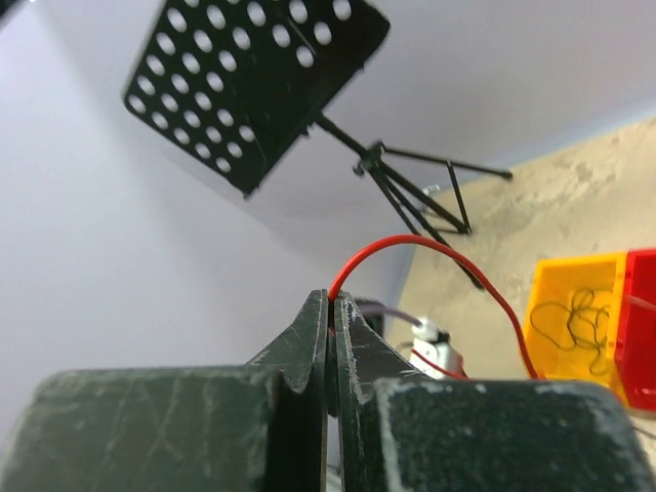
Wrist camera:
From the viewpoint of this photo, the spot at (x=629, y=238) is 22.8 inches away.
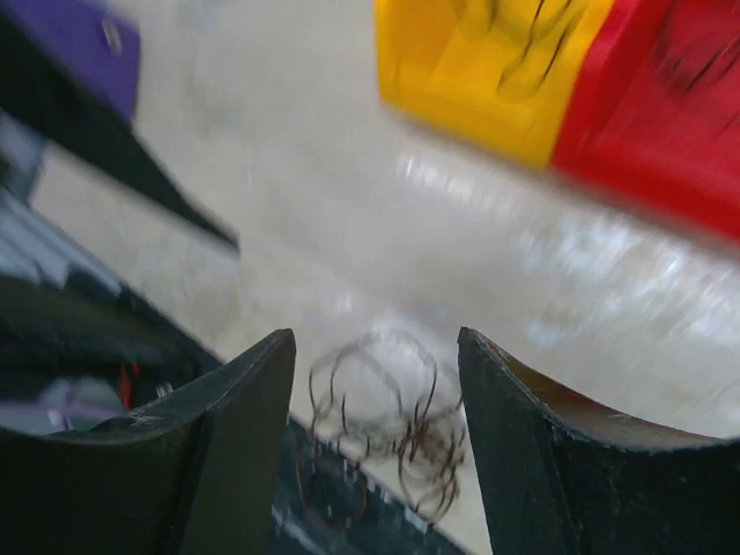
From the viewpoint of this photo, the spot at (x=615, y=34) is 7.7 inches away.
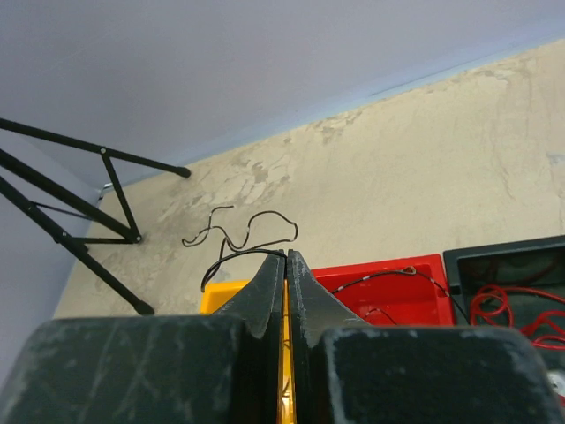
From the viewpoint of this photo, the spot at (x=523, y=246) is 10.1 inches away.
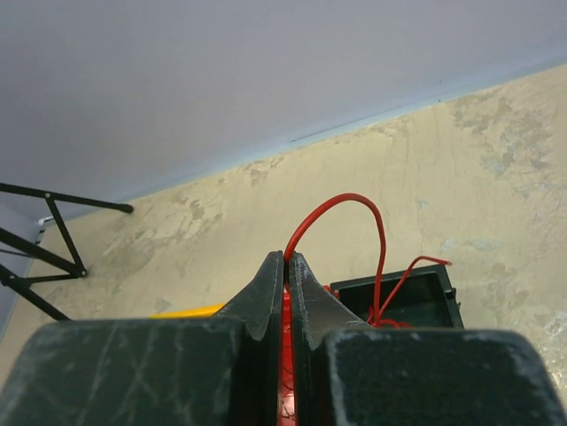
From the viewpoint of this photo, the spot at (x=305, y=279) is 4.3 inches away.
